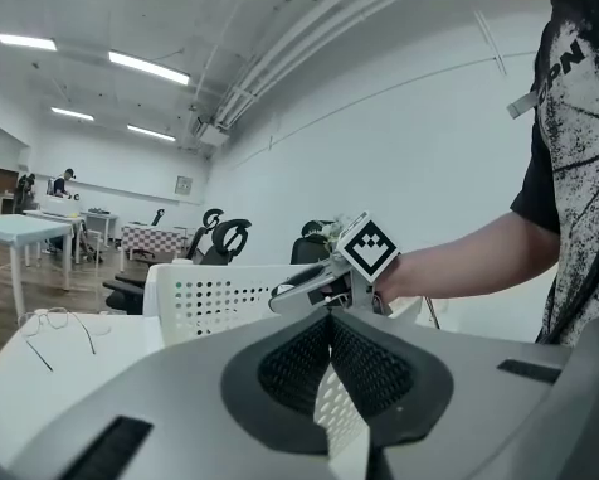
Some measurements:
How far back from the lens is the point at <412, 208>? (Unit: centimeters) Leave out the unit. -> 95.8
How far apart are the point at <378, 216> and the point at <272, 95> in real space, point to point? (Unit: centimeters) Leave out the unit. -> 290.5
What's the camera's distance to the point at <378, 216>? (Unit: centimeters) Leave out the unit. -> 113.9
Depth-wise, which is further back, the point at <448, 268> or the point at <272, 95>? -> point at <272, 95>
Work out how far the point at <193, 87> is from the camera's viewpoint. (Unit: centimeters) Leave out the unit. -> 293.5
